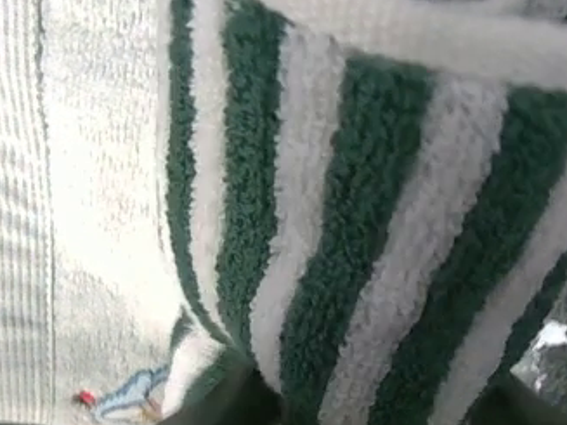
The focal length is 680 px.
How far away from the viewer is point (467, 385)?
0.100 meters

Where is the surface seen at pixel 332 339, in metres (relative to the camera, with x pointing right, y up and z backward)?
(0.007, -0.018, -0.098)

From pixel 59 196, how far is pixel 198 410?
10.7cm

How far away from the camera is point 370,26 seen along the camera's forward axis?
70 millimetres

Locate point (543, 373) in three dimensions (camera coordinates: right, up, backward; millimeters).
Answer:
(77, -48, -191)

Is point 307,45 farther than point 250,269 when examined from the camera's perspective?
No

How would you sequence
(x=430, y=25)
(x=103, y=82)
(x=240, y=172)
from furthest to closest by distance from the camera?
(x=103, y=82)
(x=240, y=172)
(x=430, y=25)

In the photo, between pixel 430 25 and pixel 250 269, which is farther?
pixel 250 269

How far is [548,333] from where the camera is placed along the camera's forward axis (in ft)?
0.597

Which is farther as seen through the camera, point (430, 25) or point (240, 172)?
point (240, 172)

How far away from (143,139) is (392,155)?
113mm

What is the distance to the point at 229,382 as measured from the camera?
11.9 centimetres

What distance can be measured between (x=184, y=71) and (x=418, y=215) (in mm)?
36

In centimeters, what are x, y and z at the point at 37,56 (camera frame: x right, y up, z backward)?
(-5.8, 3.6, -17.4)

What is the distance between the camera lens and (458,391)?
0.330 ft

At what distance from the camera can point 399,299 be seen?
0.089m

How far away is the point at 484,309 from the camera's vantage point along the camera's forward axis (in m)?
0.088

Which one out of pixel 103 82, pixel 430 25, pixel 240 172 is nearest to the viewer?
pixel 430 25

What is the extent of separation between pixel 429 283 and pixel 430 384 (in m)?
0.022

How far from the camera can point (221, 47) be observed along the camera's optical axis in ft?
0.273

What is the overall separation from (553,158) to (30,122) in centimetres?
14.8

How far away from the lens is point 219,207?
10.0 centimetres
